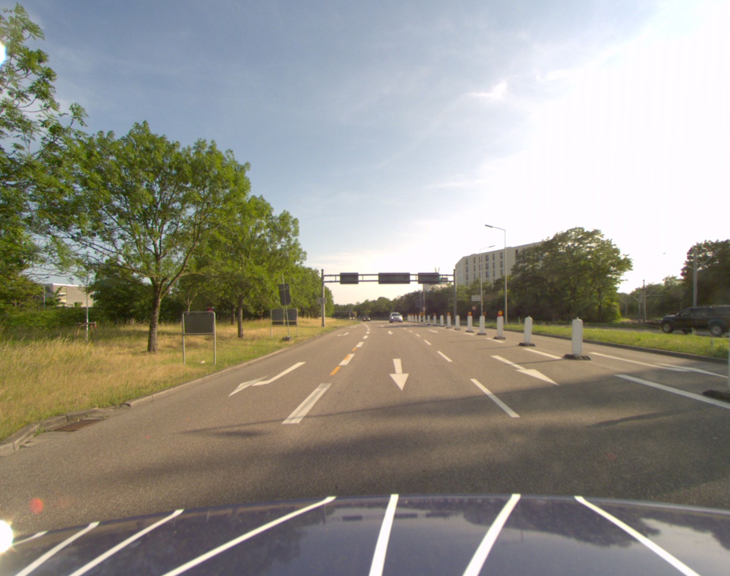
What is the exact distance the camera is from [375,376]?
953 centimetres

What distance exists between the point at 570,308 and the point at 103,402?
53.8 m

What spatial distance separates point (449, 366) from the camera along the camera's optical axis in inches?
410

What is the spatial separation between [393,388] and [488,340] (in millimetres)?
12397

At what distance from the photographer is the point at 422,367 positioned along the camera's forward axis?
34.5 ft

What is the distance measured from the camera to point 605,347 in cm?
1335

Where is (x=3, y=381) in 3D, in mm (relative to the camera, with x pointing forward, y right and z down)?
(9585, -8887, 2366)

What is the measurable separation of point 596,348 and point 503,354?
4.09 m

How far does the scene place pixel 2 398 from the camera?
804cm

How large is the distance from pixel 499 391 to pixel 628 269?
52.0m

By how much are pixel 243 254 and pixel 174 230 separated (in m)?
4.47

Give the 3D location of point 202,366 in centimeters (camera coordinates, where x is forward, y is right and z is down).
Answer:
(1192, -515, 256)

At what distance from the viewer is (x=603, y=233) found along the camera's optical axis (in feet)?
146

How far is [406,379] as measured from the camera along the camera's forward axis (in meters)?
8.79

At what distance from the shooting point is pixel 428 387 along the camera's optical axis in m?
7.68

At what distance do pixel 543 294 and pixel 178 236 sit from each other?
1680 inches

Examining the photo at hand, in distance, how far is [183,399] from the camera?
789 cm

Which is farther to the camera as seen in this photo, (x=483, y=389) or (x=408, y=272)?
(x=408, y=272)

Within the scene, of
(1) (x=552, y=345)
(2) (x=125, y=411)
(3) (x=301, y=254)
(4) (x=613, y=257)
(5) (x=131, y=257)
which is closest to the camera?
(2) (x=125, y=411)

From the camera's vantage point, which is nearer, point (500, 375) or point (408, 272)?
point (500, 375)

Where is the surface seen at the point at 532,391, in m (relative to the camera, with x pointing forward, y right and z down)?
(6.78, 3.37, 2.08)

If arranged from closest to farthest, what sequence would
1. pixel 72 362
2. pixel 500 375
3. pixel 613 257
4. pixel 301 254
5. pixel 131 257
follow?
pixel 500 375
pixel 72 362
pixel 131 257
pixel 301 254
pixel 613 257

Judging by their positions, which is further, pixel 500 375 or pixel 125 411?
pixel 500 375
